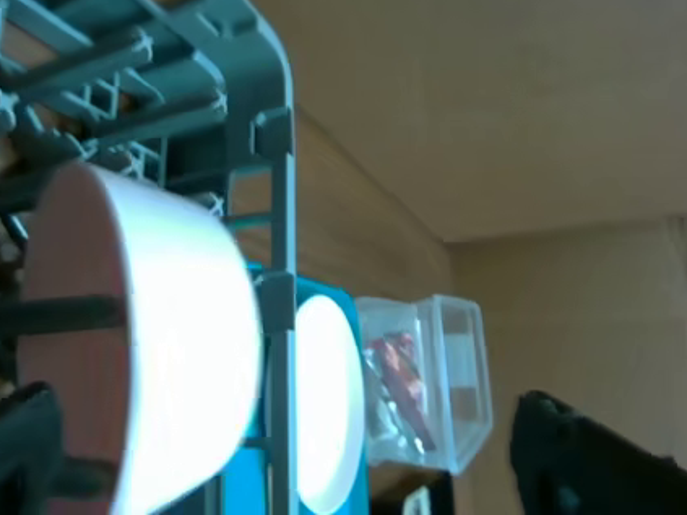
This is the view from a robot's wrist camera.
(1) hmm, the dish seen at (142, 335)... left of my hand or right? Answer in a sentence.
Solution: To line up with the dish seen at (142, 335), the gripper must shift left.
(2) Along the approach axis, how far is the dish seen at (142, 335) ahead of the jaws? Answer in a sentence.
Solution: For the fingertips to be even with the dish seen at (142, 335), the arm must advance 1.4 in.
